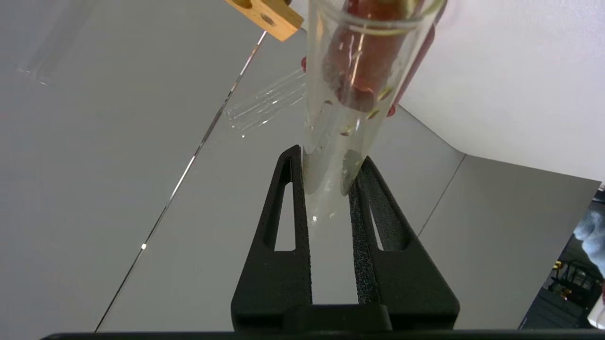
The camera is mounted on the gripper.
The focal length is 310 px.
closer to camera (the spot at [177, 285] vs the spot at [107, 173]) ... The spot at [107, 173].
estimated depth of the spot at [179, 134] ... 38.8 centimetres.
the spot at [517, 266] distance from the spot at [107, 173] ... 83.4 centimetres.
